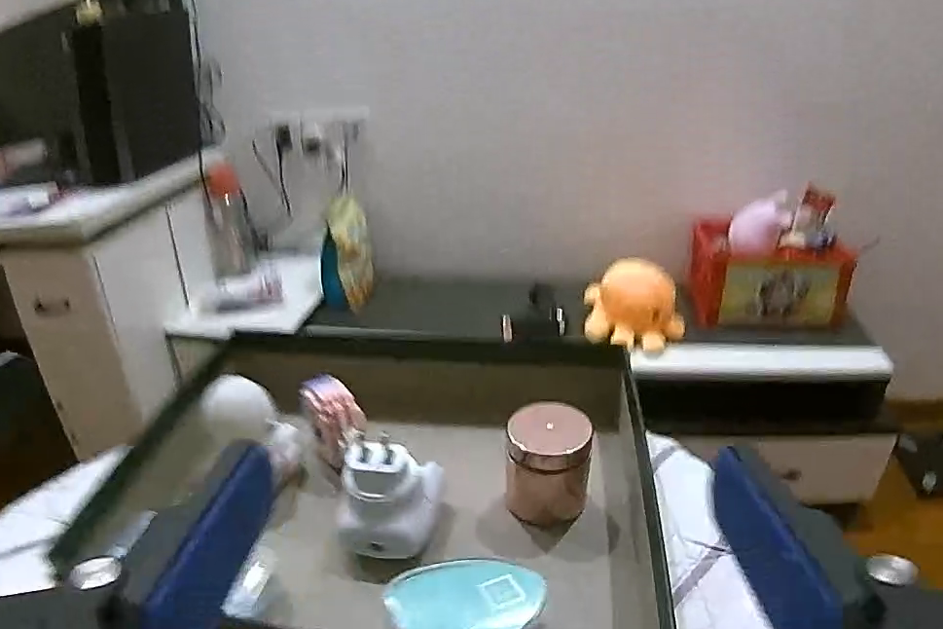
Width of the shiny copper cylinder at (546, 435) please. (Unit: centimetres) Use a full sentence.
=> The breadth of the shiny copper cylinder at (546, 435) is about 4.2cm.
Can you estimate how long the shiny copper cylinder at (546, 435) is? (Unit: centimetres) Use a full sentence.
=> Measured along its longest side, the shiny copper cylinder at (546, 435) is about 6.7cm.
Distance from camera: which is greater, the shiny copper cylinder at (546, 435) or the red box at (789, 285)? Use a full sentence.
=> Comparing how far the shiny copper cylinder at (546, 435) and the red box at (789, 285) are from the camera, the farther is the red box.
